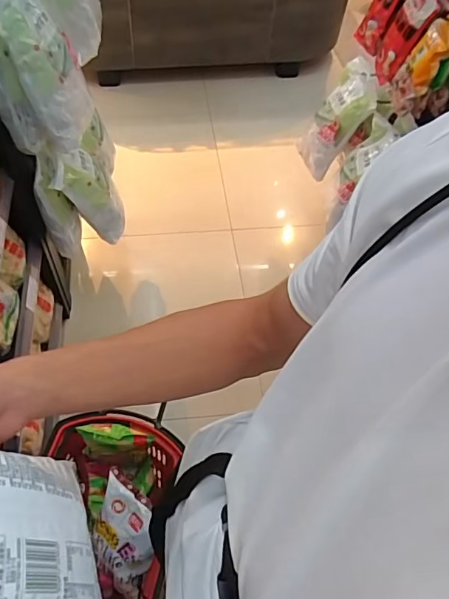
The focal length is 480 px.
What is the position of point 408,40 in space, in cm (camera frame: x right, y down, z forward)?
(43.7, -62.6, 120.6)

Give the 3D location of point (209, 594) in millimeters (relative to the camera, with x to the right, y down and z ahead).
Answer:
(-16, 256, 410)

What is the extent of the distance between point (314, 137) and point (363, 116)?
0.165 metres

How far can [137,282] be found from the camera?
175.0 centimetres

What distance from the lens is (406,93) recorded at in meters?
1.187

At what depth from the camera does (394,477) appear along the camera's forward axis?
22.5 cm

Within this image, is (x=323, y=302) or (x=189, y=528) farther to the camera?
(x=189, y=528)

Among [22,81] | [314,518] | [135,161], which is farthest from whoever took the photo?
[135,161]

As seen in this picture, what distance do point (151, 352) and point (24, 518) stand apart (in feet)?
0.559

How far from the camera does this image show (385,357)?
243 mm

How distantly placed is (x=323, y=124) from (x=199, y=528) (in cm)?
141.8

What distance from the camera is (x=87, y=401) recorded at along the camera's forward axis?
41.0 centimetres

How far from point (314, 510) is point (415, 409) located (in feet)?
0.327

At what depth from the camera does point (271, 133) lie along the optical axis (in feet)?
7.233

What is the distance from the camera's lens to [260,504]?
341mm

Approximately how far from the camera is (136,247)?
1.816 metres

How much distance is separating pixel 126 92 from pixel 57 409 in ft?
7.624

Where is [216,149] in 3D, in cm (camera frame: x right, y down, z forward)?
(-5.2, -66.8, 214.2)

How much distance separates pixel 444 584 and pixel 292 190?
74.91 inches

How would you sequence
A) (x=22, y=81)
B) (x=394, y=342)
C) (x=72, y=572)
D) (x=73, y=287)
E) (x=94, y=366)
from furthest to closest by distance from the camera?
(x=73, y=287), (x=22, y=81), (x=94, y=366), (x=72, y=572), (x=394, y=342)

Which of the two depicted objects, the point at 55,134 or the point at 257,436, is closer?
the point at 257,436

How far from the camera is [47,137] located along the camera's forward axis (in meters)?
1.053

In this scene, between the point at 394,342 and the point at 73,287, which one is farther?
the point at 73,287
